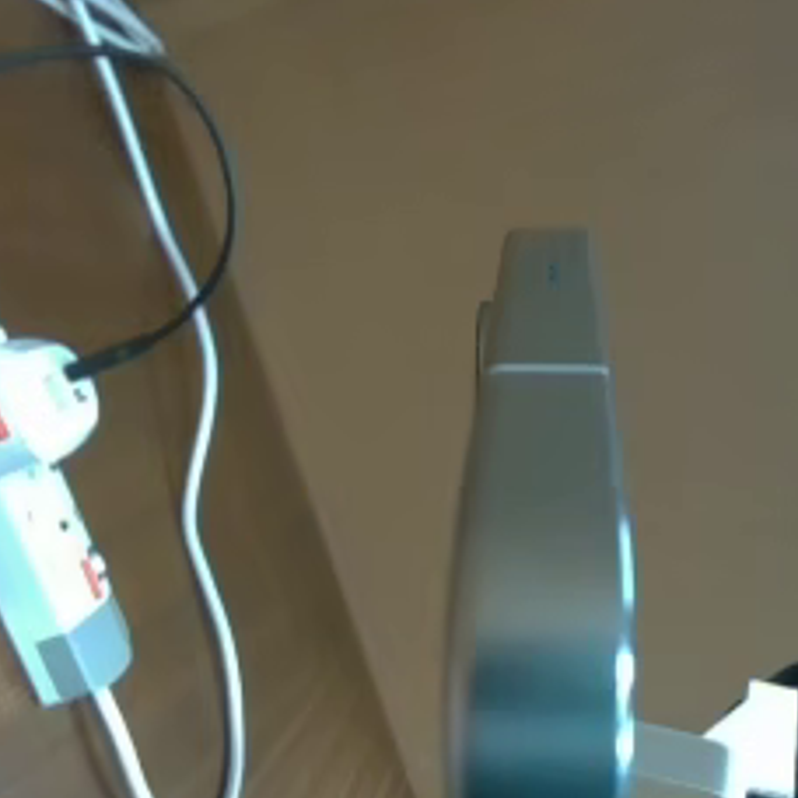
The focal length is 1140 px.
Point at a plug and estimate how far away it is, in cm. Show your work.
Location: (22, 411)
Edge pixels: (1, 344), (37, 465)
Size in the image = √((37 - 1)² + (465 - 344)²) = 126 px
Real size ≈ 4.7 cm
Distance from the camera = focal length · real size / size in the image = 1140 · 4.7 / 126 = 42.5 cm
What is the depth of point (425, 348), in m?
0.85
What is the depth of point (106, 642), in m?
0.50
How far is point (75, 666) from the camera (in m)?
0.47
